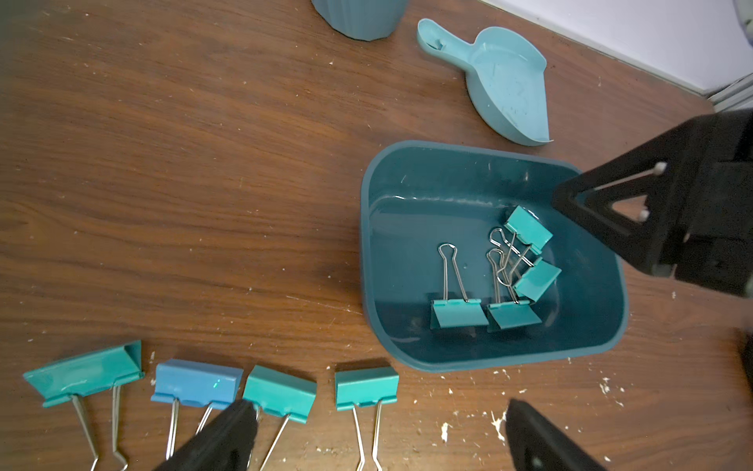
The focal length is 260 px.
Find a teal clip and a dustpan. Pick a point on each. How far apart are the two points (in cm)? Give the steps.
Teal clip: at (453, 313), depth: about 24.9 cm
Dustpan: at (503, 62), depth: about 35.1 cm
Offset in the image plane: about 30.3 cm
Depth offset = 35.1 - 24.9 = 10.2 cm
Total distance = sqrt(offset in the image plane^2 + depth offset^2) = sqrt(30.3^2 + 10.2^2) = 32.0 cm
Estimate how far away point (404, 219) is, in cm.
26.7
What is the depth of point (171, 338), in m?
0.197
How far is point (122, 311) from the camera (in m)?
0.192
